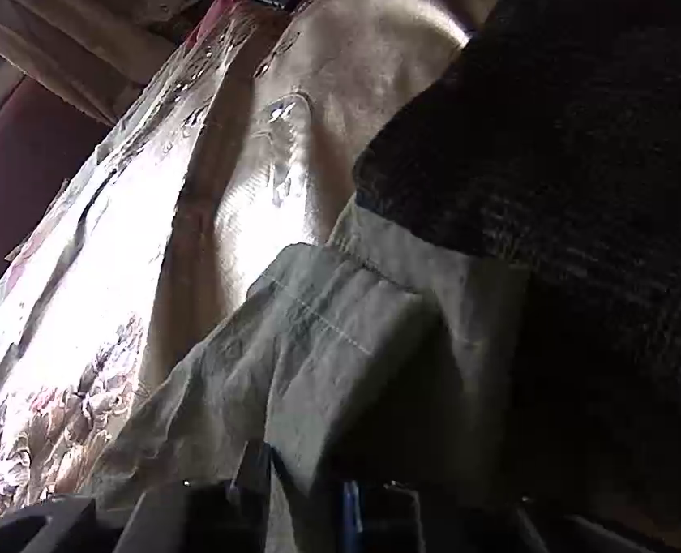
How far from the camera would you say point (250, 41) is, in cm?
approximately 59 cm
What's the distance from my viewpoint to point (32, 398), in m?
approximately 0.45 m
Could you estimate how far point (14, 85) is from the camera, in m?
approximately 1.90 m
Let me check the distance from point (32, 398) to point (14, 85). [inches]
approximately 75 in
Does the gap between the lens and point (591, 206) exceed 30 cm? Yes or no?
no
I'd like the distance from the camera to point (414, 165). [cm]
approximately 16 cm
